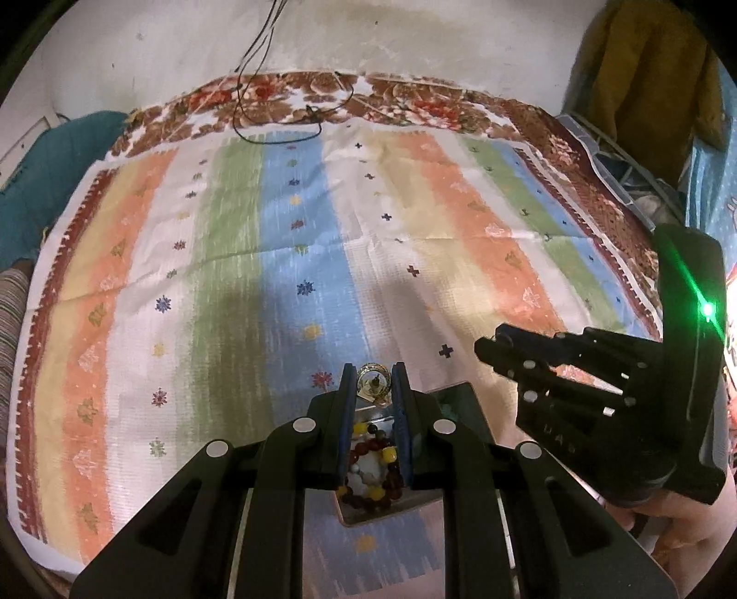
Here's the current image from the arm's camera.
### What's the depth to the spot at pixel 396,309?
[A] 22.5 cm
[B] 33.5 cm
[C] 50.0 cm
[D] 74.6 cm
B

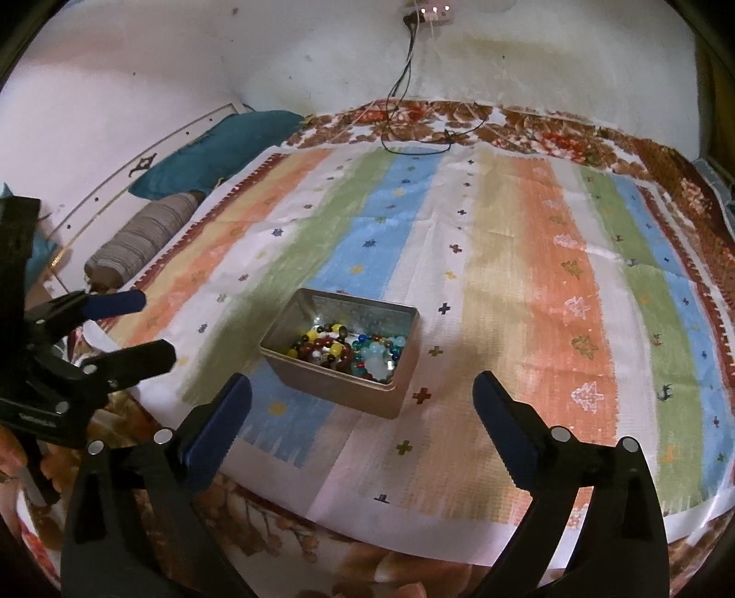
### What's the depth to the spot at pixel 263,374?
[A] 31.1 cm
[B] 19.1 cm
A

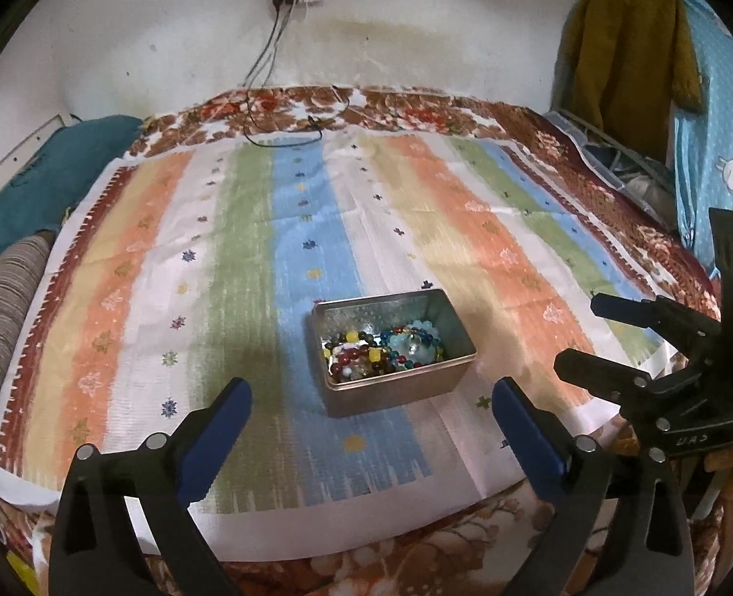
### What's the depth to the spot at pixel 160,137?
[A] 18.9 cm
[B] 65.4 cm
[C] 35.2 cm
B

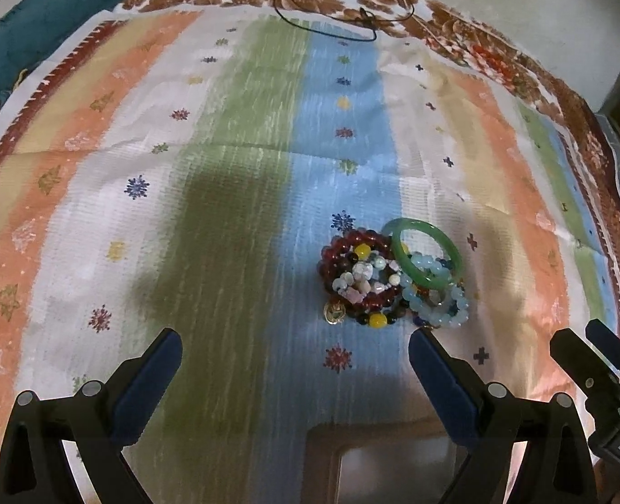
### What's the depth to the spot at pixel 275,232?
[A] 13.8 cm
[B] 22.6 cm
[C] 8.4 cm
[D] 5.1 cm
B

